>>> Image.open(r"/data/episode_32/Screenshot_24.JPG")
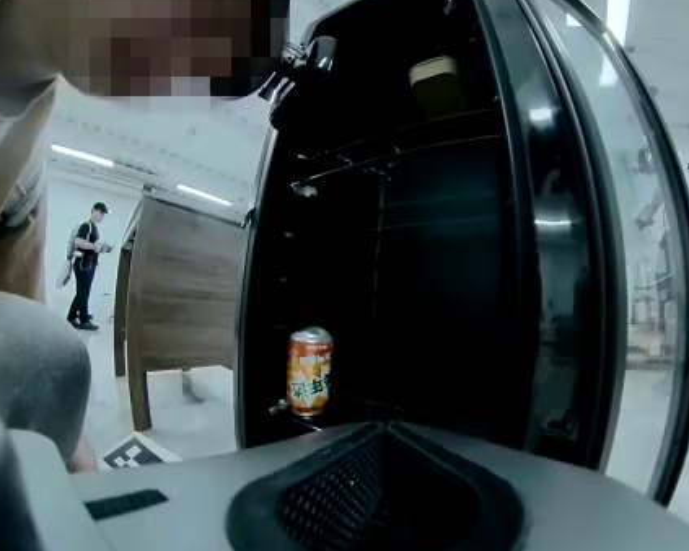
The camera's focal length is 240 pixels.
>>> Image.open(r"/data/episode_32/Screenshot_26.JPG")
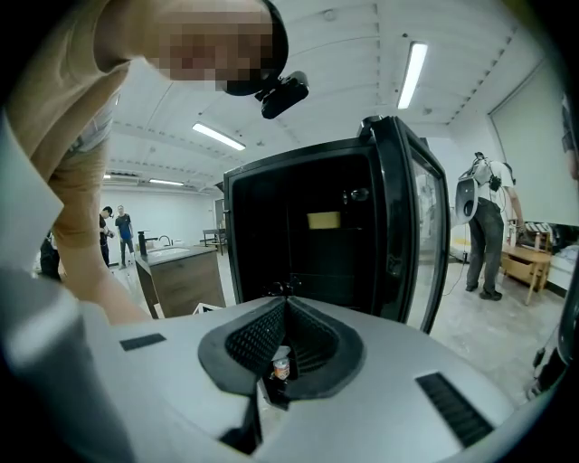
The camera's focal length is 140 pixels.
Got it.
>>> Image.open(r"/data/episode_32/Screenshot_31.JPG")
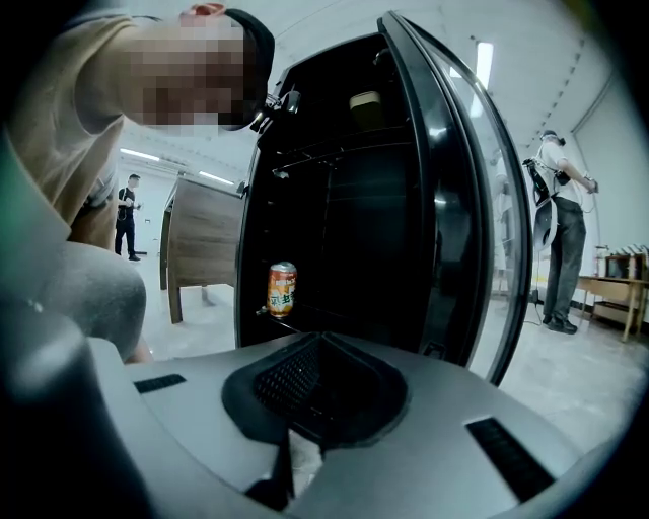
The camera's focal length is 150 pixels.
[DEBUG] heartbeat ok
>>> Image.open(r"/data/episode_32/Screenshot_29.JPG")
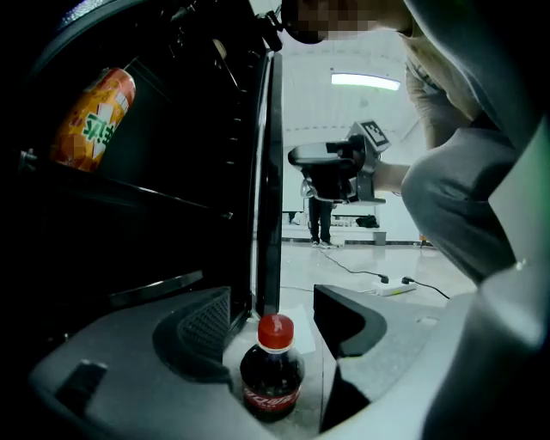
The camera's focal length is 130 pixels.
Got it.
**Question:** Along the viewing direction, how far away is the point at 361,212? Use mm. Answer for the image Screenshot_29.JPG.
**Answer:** 2884 mm

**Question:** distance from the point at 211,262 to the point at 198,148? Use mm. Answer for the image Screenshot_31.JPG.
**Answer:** 4394 mm

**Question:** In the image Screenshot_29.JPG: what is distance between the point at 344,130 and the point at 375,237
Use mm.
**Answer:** 2918 mm

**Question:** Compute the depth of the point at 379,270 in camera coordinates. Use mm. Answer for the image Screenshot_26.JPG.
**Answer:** 223 mm

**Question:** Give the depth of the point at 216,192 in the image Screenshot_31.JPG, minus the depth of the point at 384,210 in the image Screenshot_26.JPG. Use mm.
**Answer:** 518 mm

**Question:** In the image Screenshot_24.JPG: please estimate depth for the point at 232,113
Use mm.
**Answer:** 3043 mm

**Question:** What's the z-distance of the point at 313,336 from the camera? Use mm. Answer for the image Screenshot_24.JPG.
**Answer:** 326 mm

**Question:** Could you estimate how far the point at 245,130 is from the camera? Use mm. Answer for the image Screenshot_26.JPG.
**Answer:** 2540 mm

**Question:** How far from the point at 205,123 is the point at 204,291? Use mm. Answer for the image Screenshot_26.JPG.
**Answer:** 2964 mm

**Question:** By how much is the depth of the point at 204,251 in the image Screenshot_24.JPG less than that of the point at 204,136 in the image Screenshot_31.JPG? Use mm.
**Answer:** 1570 mm

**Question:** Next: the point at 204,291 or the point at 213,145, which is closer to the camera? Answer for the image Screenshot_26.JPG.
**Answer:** the point at 204,291

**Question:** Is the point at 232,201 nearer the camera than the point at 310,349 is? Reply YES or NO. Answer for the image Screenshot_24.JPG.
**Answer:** NO

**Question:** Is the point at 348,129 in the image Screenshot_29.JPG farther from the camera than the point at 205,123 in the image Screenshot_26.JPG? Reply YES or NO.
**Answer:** YES

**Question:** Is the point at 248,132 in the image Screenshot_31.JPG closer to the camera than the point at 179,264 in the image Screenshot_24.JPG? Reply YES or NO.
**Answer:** NO

